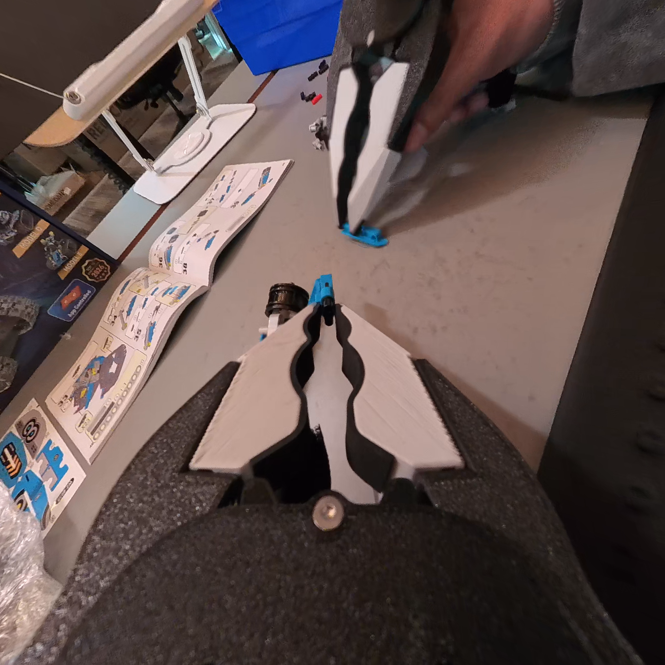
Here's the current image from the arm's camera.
Q1. Say which is more distant from the camera: the blue bin near x=280, y=28 or the dark box near x=43, y=273.
A1. The blue bin.

Q2. ok so the sticker sheet near x=32, y=464 and the grey table near x=468, y=287, which one is further away from the camera in this shot
A2. The sticker sheet.

Q3. how far behind the open instruction booklet near x=187, y=259, depth-wise, is the white desk lamp near x=194, y=144?
A3. Roughly 6.2 inches.

